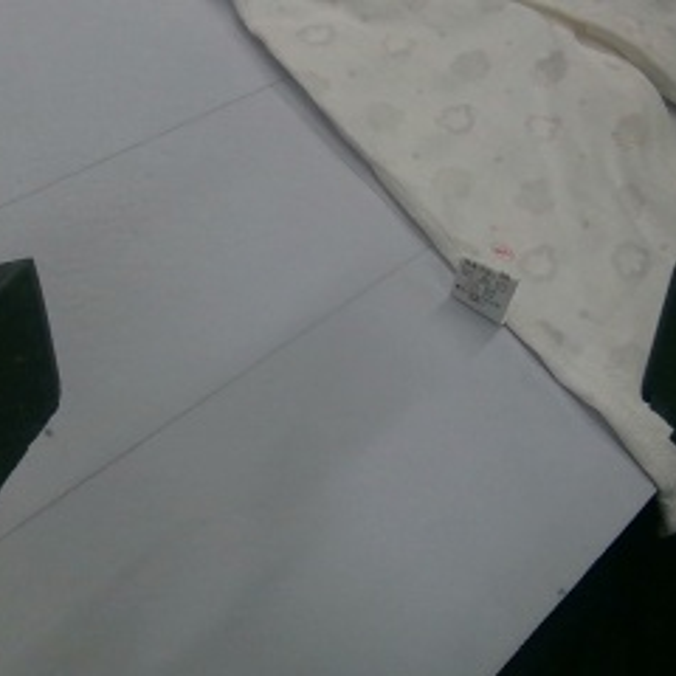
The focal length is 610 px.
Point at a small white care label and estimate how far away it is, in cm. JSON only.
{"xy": [483, 288], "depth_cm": 19.7}
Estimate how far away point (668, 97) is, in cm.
26.8
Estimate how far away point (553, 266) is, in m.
0.219
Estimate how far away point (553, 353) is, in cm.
20.4
